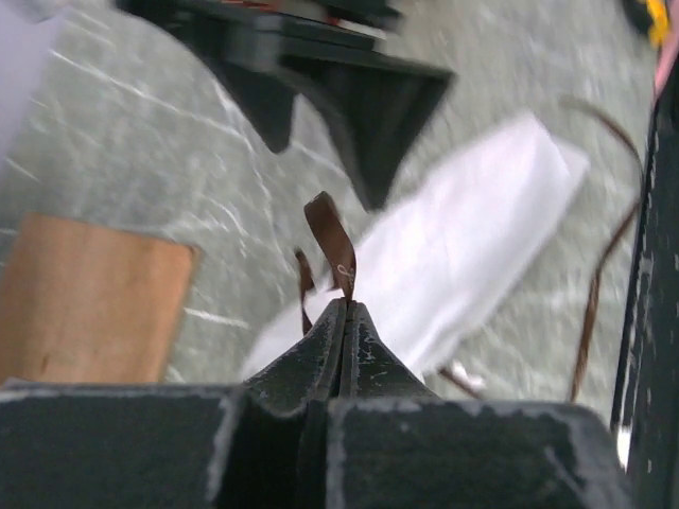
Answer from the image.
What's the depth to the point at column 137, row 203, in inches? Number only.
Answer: 20.5
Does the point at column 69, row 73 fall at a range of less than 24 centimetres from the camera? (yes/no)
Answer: No
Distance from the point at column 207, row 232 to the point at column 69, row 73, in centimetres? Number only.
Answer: 30.2
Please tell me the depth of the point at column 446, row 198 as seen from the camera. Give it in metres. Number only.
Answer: 0.377
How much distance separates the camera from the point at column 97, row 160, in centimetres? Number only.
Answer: 54.7
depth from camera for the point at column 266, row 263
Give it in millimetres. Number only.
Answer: 466
